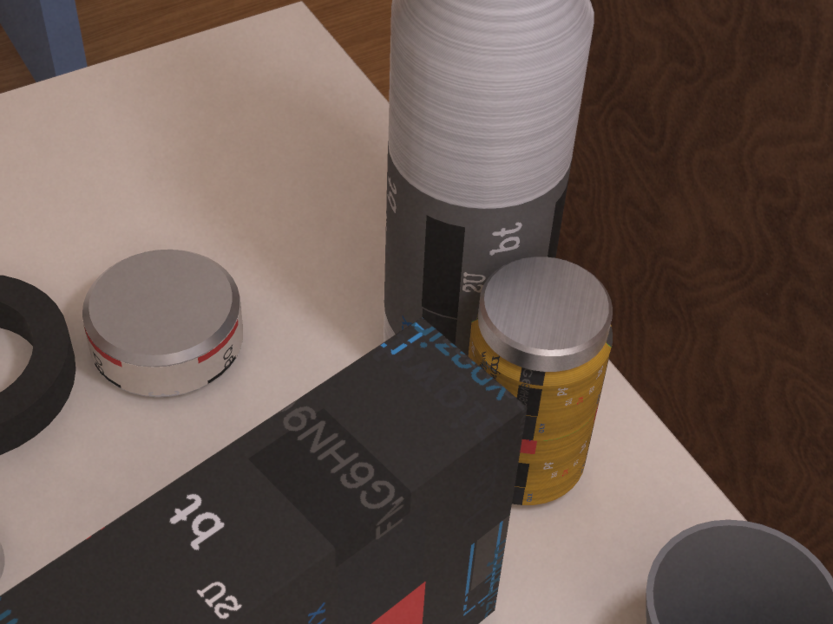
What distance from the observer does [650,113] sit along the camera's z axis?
1.07 m

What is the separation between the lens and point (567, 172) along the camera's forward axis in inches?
24.75

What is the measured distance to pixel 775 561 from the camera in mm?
597

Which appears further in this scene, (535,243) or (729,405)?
(729,405)

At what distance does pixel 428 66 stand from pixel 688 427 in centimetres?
71.1

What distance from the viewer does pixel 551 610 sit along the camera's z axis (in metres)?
0.65

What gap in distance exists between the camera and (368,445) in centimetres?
50.7

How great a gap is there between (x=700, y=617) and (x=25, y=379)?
0.36 m

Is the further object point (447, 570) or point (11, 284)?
point (11, 284)

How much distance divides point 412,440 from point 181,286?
0.26m

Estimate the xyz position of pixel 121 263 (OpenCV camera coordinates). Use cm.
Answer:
(-16.4, -2.7, 74.0)

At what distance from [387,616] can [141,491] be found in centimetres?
18.8

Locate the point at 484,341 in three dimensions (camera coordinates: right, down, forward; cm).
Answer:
(3.1, 1.4, 61.6)

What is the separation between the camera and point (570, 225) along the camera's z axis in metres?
1.25

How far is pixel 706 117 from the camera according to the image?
1.00 metres

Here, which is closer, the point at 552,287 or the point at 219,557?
the point at 219,557

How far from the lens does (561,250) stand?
50.59 inches

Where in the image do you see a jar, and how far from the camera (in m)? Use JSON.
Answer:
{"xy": [546, 364], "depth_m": 0.597}
